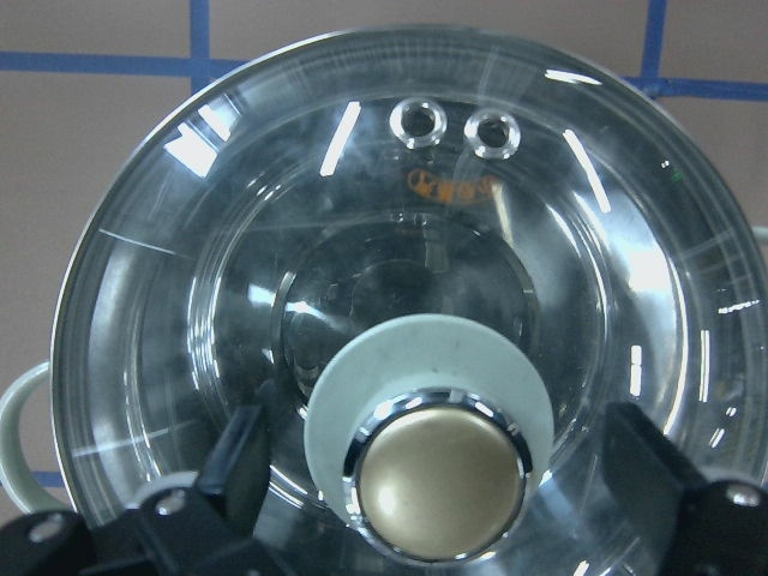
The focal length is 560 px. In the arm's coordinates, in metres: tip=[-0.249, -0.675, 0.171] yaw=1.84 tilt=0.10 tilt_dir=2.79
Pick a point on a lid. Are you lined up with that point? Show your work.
Lid: at (364, 179)
Where the gripper would land: (434, 422)
Offset right in the image ≈ -0.020 m
Offset up in the image ≈ 0.071 m
Image right, in the arm's axes = (cos(yaw), sin(yaw)) = (cos(1.84), sin(1.84)) = (-0.266, 0.964)
Image up, in the arm's axes = (-sin(yaw), cos(yaw)) = (-0.964, -0.266)
Move = offset right × image right + offset up × image up = -0.020 × (-0.266, 0.964) + 0.071 × (-0.964, -0.266) = (-0.063, -0.038) m
New position = tip + move = (-0.249, -0.675) + (-0.063, -0.038) = (-0.312, -0.713) m
Length of the move = √((-0.063)² + (-0.038)²) = 0.074 m
Lined up (within 0.02 m)? 0.074 ≥ 0.02, so no
